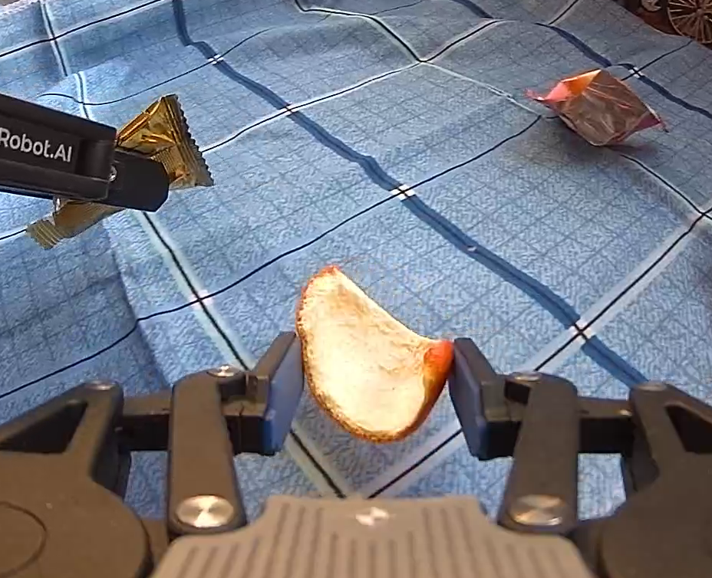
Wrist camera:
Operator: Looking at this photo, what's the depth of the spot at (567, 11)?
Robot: Close to 40.2 cm.
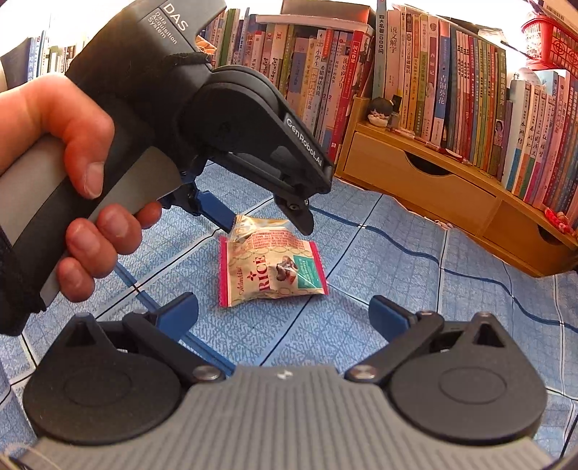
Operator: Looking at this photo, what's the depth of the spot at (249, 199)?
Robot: Close to 30.9 cm.
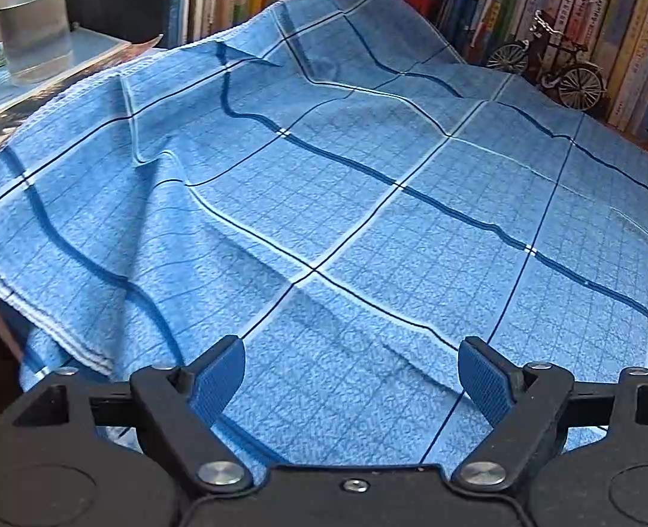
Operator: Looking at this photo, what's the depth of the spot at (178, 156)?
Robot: Close to 30.5 cm.
